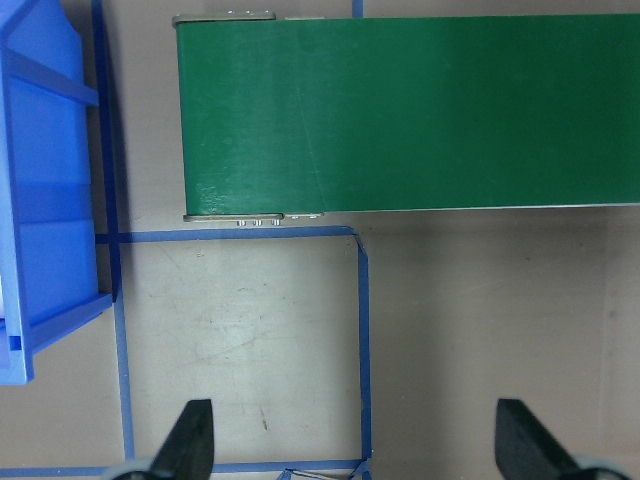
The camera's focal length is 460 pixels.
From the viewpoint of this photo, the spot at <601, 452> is 47.3 cm away.
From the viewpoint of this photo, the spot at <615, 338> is 46.0 cm away.
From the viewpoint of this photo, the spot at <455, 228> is 44.8 cm away.
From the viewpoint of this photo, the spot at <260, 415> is 46.6 cm away.
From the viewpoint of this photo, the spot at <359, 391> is 46.4 cm away.
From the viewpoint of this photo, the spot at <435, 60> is 36.6 cm away.
